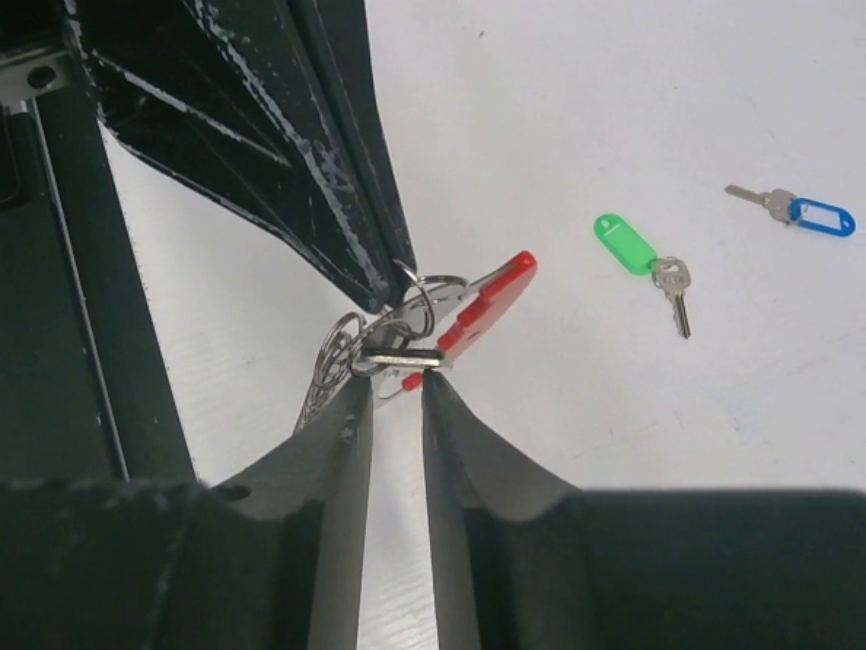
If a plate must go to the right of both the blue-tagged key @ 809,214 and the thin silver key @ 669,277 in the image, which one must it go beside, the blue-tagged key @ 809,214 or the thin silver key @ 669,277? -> the blue-tagged key
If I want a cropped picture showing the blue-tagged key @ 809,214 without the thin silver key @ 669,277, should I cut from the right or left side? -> left
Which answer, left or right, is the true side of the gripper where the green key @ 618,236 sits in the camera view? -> right
